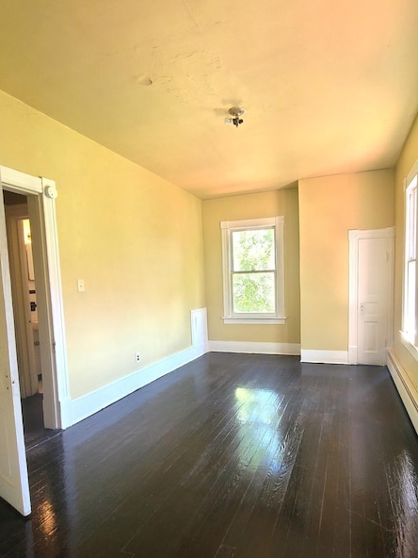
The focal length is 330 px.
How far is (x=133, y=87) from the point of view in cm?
257

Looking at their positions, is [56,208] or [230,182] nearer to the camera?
[56,208]

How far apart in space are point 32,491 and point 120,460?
554mm

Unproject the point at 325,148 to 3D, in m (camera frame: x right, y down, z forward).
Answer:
(1.33, -1.45, 3.73)

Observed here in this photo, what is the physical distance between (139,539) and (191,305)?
3952 millimetres

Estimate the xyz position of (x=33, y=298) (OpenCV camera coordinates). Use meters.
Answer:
(-2.10, 0.27, 4.23)

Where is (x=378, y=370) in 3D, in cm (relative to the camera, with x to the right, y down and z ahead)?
(235, 127, 419)

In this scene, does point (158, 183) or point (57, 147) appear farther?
point (158, 183)

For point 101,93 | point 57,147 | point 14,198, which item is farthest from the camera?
point 14,198

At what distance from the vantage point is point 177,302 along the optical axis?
198 inches

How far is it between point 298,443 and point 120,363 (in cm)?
220

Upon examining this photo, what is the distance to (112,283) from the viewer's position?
3748 mm

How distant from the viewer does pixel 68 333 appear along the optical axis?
10.3 ft

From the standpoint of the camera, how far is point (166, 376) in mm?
4502

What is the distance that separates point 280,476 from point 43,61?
3059 mm

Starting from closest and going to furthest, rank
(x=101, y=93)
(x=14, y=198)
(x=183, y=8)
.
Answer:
(x=183, y=8) < (x=101, y=93) < (x=14, y=198)

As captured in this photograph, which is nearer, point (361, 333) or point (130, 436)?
point (130, 436)

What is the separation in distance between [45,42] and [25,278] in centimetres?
264

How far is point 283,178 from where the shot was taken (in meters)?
4.84

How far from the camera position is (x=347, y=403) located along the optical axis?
10.3 feet

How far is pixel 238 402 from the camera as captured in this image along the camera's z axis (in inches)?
133

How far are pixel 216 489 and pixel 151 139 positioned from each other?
10.4 ft

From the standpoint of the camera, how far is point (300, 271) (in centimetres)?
492
